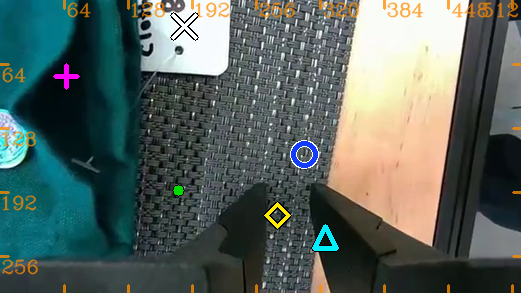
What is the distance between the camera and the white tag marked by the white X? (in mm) Maybe 103 mm.
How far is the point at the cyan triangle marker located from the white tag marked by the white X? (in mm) approx 86 mm
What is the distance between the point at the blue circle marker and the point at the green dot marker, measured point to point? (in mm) Roughly 52 mm.
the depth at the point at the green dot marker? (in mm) The camera is 111 mm from the point at the green dot marker.
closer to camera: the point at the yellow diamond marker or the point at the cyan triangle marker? Looks like the point at the cyan triangle marker.
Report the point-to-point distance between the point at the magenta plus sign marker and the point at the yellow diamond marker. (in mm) Somewhere around 90 mm.
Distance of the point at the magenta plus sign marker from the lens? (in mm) Close to 91 mm.
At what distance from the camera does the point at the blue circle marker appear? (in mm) 119 mm.
